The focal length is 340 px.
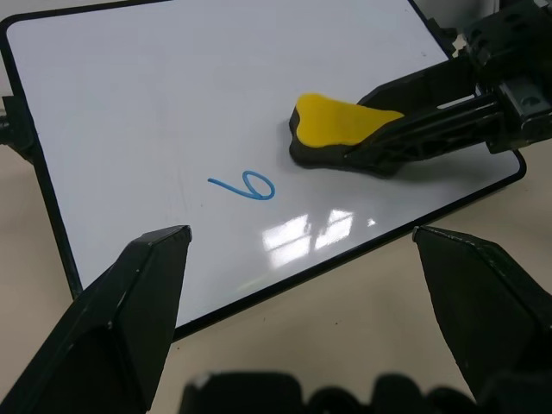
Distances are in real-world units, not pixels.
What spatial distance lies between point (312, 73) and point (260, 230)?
113 millimetres

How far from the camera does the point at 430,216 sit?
192 mm

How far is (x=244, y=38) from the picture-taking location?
21.5cm

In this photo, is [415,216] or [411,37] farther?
[411,37]

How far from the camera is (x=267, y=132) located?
7.60 inches

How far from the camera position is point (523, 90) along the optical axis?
0.476 feet

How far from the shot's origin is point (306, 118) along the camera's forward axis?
0.17m

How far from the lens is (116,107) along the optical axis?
7.08 inches

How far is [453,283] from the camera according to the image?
0.08 metres

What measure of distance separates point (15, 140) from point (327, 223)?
159 millimetres

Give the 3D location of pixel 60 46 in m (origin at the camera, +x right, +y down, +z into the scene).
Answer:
(-0.120, -0.092, 0.186)

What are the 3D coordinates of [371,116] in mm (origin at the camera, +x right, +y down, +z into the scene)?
(52, -51, 182)

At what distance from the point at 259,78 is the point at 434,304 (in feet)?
0.54

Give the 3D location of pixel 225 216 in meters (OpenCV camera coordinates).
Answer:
(-0.025, 0.004, 0.170)

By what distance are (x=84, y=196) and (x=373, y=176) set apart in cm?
15.3

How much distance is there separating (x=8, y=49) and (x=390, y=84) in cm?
20.9

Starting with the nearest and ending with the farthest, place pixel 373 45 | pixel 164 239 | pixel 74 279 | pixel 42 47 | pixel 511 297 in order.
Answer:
pixel 511 297 < pixel 164 239 < pixel 74 279 < pixel 42 47 < pixel 373 45

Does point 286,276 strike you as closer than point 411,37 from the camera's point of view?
Yes

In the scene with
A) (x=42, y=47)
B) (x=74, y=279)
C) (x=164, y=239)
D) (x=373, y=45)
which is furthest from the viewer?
(x=373, y=45)

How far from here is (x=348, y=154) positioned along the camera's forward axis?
177mm

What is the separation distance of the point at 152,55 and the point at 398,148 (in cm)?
14.9

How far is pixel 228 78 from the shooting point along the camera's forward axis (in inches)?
7.91

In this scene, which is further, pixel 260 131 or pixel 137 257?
pixel 260 131
